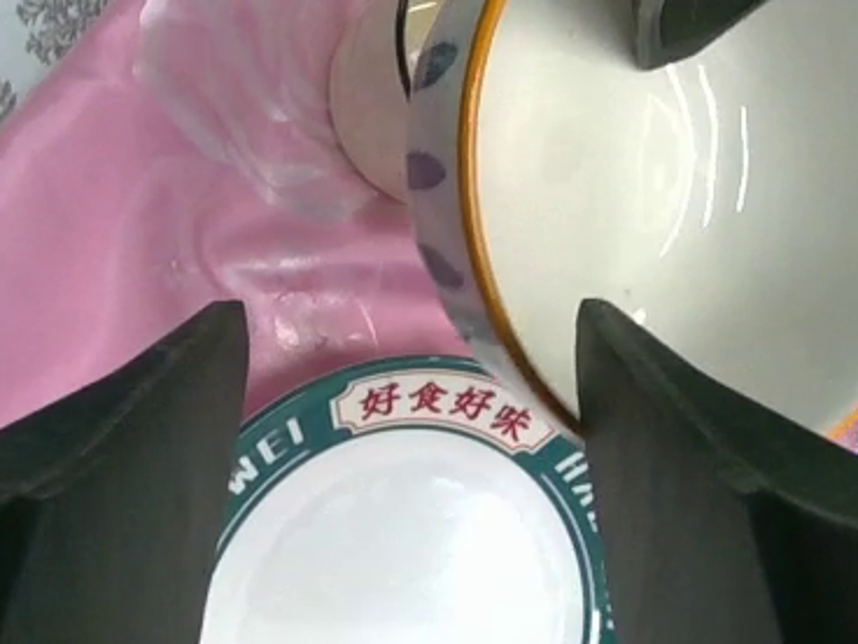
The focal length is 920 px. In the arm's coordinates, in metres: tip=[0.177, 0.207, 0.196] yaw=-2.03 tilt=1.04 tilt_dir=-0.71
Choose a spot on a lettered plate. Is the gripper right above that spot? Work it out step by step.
Lettered plate: at (409, 605)
Spot straight below the gripper: (216, 318)
Gap right in the image ≈ 0.070 m
Gap up in the image ≈ -0.101 m
Image right, in the arm's axes = (cos(yaw), sin(yaw)) = (cos(-2.03), sin(-2.03)) = (-0.443, -0.896)
Image up, in the arm's axes = (-sin(yaw), cos(yaw)) = (0.896, -0.443)
Move = gap right × image right + gap up × image up = 0.070 × (-0.443, -0.896) + (-0.101) × (0.896, -0.443) = (-0.122, -0.018) m
New position = tip + move = (0.177, 0.207) + (-0.122, -0.018) = (0.055, 0.189) m
Distance to move = √((-0.122)² + (-0.018)²) = 0.123 m
Lined up (within 0.02 m)? 0.123 ≥ 0.02, so no
